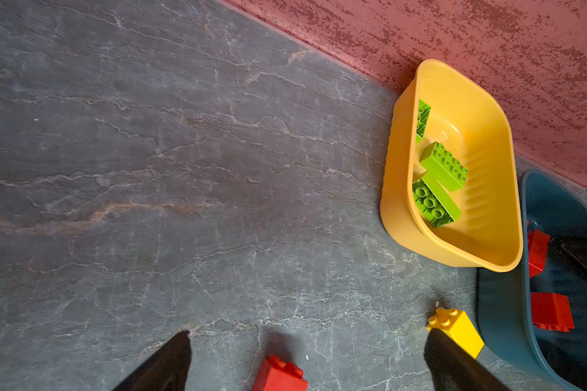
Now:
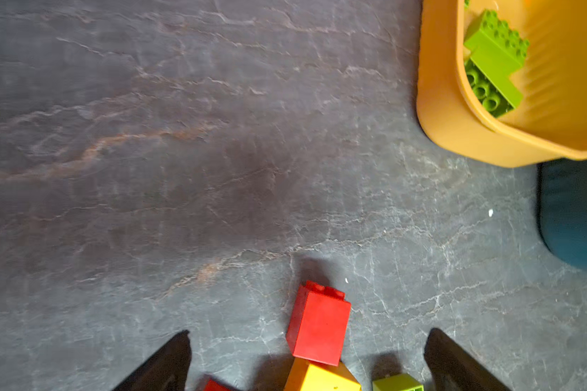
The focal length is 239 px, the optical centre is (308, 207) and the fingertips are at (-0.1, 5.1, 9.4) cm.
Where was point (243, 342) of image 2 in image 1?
out of view
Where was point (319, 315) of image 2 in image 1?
out of view
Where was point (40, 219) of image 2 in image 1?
[35, 271]
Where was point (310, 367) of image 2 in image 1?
out of view
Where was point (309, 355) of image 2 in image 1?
out of view
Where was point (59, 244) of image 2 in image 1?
[46, 297]
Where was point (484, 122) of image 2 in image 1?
[425, 235]
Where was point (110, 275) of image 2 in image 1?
[87, 332]
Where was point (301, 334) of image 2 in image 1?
out of view
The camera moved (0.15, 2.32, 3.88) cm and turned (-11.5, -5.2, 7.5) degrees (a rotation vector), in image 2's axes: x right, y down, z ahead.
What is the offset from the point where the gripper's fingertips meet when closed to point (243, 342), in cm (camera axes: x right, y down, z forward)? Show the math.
Same point in image 1: out of view, so can't triangulate
Estimated depth ≈ 17.4 cm
Right of the camera ≈ -4.7 cm
Down from the camera ≈ 9.2 cm
From the fingertips = (right, down, depth) - fingertips = (-4.7, 9.2, 17.4) - (-0.1, 5.1, 9.4) = (-4.6, 4.1, 8.0) cm
Between the fingers? no
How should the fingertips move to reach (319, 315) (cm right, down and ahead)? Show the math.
Same point in image 1: out of view, so can't triangulate
Estimated depth ≈ 15.8 cm
Right of the camera ≈ 0.7 cm
Down from the camera ≈ 6.7 cm
From the fingertips = (right, down, depth) - fingertips = (0.7, 6.7, 15.8) - (-0.1, 5.1, 9.4) = (0.8, 1.6, 6.4) cm
Between the fingers? no
